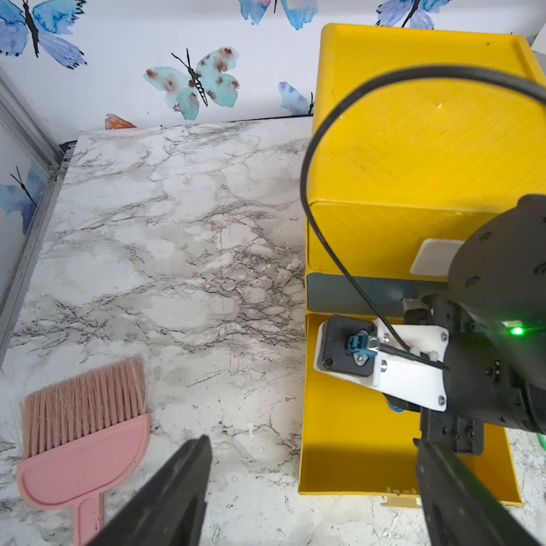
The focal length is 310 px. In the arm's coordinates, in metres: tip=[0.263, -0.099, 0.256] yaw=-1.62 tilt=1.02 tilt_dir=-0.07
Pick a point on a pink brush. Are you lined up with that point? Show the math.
Pink brush: at (83, 439)
Spot straight below the gripper: (304, 470)
Error right in the image ≈ -0.224 m
Error up in the image ≈ 0.027 m
Image right, in the arm's axes = (cos(yaw), sin(yaw)) = (cos(-1.62), sin(-1.62)) = (-0.049, -0.999)
Image up, in the arm's axes = (-sin(yaw), cos(yaw)) = (0.999, -0.049)
Move = error right × image right + error up × image up = -0.224 × (-0.049, -0.999) + 0.027 × (0.999, -0.049) = (0.038, 0.222) m
Target = tip + move = (0.263, -0.099) + (0.038, 0.222) = (0.301, 0.123) m
Length of the move = √(0.038² + 0.222²) = 0.225 m
Lined up (within 0.02 m)? 0.225 ≥ 0.02, so no
